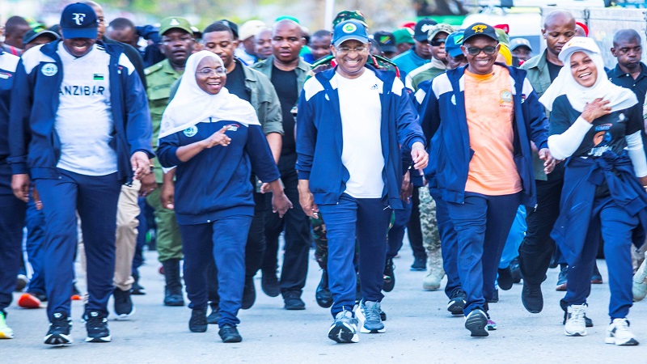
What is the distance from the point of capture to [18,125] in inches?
573

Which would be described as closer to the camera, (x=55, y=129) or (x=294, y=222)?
(x=55, y=129)

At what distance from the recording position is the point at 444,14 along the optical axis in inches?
1813

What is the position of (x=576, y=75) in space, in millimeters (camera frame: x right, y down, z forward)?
(1686, -710, 14014)

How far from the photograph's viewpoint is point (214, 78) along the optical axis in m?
14.7

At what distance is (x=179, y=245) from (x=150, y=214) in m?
7.79

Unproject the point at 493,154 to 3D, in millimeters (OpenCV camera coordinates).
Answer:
(1187, -194, 14640)

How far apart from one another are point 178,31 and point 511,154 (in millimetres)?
4805

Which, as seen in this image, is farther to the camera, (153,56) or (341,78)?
(153,56)

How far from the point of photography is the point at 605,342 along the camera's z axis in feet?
44.9

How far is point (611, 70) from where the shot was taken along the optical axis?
1758 cm

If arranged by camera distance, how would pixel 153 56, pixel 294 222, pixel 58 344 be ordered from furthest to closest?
pixel 153 56 → pixel 294 222 → pixel 58 344

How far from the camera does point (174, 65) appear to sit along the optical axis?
61.3ft

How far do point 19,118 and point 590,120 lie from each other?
395cm

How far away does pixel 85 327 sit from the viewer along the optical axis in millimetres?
15920

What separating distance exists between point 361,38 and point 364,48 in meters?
0.15

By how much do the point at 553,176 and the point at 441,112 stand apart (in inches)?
52.1

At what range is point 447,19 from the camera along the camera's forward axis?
3721cm

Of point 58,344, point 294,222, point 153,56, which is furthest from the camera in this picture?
point 153,56

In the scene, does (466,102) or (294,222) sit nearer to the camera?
(466,102)

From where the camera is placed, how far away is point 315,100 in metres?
14.7

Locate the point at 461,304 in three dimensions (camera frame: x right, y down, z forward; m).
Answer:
(1.07, 0.95, 16.32)

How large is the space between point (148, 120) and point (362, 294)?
6.60ft
